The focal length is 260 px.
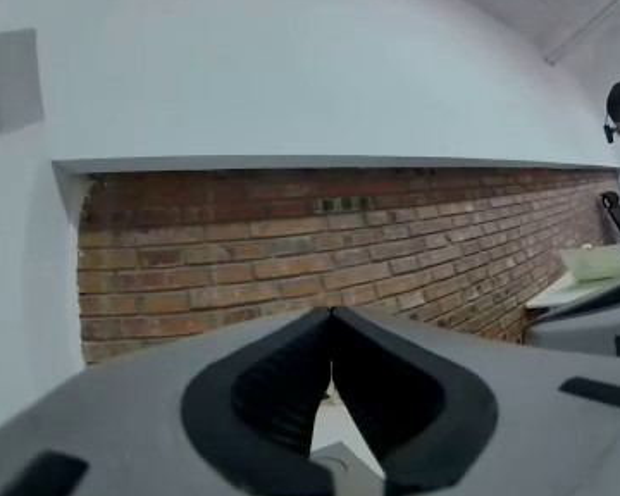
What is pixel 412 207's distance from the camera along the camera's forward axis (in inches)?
36.45

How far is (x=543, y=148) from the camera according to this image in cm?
116.8

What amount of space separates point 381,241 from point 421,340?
80.0 centimetres

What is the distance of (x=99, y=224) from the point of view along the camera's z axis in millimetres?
607

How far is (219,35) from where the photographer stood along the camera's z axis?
0.62 m

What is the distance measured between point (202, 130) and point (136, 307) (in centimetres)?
48.0

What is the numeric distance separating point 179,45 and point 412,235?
998 millimetres

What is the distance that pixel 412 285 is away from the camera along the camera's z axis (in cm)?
86.3

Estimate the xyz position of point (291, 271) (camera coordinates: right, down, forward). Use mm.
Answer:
(-51, 67, 755)

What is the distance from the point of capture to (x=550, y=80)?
1680 millimetres

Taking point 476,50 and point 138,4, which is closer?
point 138,4

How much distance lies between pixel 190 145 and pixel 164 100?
154 millimetres

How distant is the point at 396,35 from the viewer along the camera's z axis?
897 millimetres

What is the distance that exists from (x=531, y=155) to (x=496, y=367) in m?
1.63

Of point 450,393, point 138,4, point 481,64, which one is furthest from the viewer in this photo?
point 481,64

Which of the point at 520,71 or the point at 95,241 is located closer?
the point at 95,241

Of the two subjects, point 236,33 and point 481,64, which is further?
point 481,64

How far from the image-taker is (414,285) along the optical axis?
0.87 metres

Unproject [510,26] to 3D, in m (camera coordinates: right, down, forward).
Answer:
(2.273, -2.324, 1.700)

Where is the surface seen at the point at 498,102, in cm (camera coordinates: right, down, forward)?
(106.4, -75.8, 107.5)

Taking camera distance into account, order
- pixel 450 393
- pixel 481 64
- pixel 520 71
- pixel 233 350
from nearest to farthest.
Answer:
pixel 450 393 < pixel 233 350 < pixel 481 64 < pixel 520 71

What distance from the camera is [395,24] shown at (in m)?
0.92

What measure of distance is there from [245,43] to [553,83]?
3.15 meters
